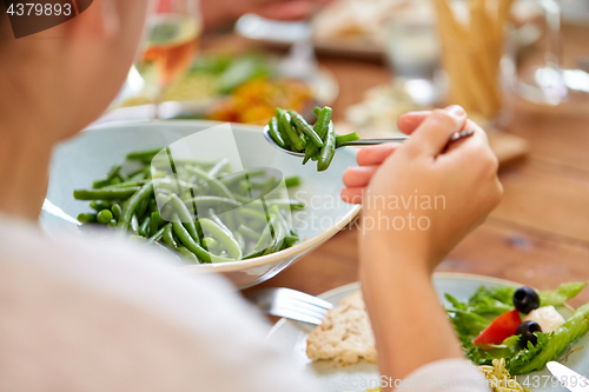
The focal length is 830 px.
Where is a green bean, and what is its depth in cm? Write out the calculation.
Location: (105, 193)
Endpoints: (74, 196), (139, 188)
Size in the image = √((139 − 74)² + (196 − 188)²) = 65 px
Physical size ≈ 6.0 cm
Depth = focal length × physical size ÷ size in the image = 830 × 6.0 ÷ 65 = 76.6 cm
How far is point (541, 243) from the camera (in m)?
0.891
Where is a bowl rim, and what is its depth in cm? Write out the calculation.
Location: (250, 261)
Endpoints: (101, 123), (304, 252)
Size in the image = √((304 − 101)² + (252 − 123)²) = 241 px
Physical size ≈ 18.7 cm
Depth = focal length × physical size ÷ size in the image = 830 × 18.7 ÷ 241 = 64.4 cm
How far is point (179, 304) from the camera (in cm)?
46.1
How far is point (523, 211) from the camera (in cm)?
96.3
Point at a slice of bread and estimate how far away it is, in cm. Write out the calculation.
Location: (344, 334)
Endpoints: (318, 359), (365, 309)
Size in the image = √((365 − 318)² + (359 − 309)²) = 69 px
Physical size ≈ 6.0 cm
Depth = focal length × physical size ÷ size in the image = 830 × 6.0 ÷ 69 = 72.2 cm
